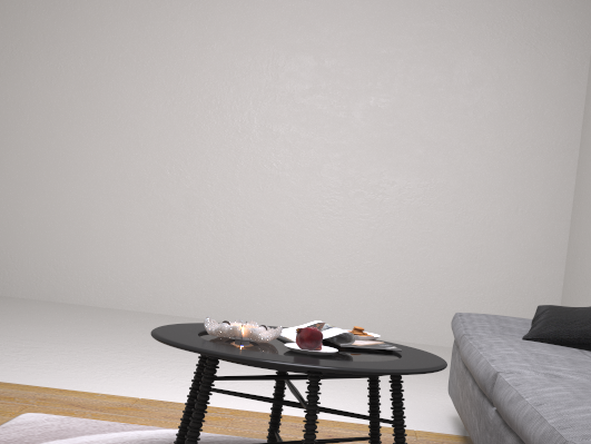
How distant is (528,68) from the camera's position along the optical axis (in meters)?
7.82

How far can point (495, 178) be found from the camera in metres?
7.83

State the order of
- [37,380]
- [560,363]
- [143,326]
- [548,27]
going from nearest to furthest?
[560,363] < [37,380] < [143,326] < [548,27]

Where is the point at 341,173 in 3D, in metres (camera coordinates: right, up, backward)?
(0.37, 0.39, -7.91)

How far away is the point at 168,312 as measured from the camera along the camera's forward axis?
8.00 metres

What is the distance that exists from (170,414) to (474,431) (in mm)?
1264

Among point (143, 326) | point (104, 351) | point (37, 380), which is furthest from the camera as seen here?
point (143, 326)

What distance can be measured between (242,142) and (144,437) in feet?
15.4

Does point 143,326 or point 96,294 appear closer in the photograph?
point 143,326

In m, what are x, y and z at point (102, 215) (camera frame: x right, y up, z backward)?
(-1.55, 0.05, -8.04)

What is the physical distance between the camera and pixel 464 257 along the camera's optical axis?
784cm

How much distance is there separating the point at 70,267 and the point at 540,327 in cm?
499

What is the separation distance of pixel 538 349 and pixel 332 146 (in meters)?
4.47

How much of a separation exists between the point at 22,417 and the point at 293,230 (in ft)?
14.7

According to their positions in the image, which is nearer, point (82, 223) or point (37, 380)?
point (37, 380)

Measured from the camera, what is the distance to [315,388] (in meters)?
2.80

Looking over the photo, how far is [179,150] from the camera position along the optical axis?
800 centimetres

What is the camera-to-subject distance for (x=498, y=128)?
7832mm

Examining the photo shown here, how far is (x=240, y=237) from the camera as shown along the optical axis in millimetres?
7964

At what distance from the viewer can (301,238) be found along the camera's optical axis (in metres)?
7.93

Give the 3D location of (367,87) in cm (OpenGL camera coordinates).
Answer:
(58, 107, -791)

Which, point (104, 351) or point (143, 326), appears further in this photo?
point (143, 326)

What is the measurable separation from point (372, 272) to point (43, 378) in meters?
3.78
